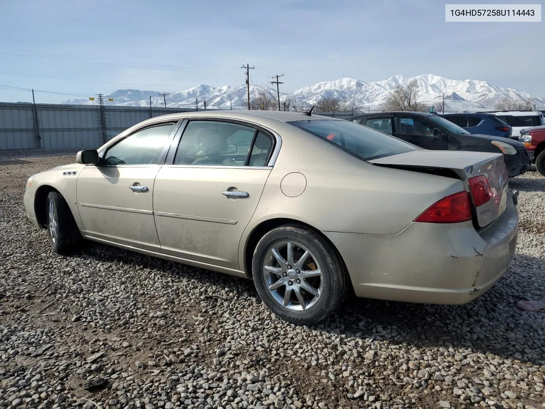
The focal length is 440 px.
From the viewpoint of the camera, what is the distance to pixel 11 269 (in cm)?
433

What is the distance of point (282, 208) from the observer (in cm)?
292

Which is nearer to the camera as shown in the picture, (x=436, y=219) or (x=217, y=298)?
(x=436, y=219)

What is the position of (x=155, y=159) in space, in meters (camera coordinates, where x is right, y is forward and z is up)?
(-1.03, 3.83, 0.40)

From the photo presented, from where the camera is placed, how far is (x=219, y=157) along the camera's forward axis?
346cm

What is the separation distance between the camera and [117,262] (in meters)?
4.49

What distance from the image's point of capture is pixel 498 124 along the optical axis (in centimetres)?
1116

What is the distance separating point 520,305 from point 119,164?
11.7 feet

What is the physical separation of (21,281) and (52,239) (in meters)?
0.86

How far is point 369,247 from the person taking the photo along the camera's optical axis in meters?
2.64

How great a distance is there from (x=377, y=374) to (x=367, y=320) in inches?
25.6

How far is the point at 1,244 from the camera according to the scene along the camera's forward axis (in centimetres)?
521

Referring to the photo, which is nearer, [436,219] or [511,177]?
[436,219]

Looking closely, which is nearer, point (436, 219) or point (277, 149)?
point (436, 219)

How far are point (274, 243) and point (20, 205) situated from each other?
6753mm

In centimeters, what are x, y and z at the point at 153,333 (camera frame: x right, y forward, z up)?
(-82, 299, -89)

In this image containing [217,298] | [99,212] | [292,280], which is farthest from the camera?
[99,212]

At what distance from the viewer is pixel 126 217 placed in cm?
394

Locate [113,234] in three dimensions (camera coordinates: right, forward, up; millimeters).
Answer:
(-1501, 4125, -288)

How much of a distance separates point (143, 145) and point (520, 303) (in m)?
3.40

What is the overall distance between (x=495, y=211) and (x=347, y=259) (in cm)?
105

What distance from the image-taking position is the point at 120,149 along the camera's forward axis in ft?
13.8

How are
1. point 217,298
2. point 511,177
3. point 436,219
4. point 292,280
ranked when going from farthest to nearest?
point 511,177, point 217,298, point 292,280, point 436,219
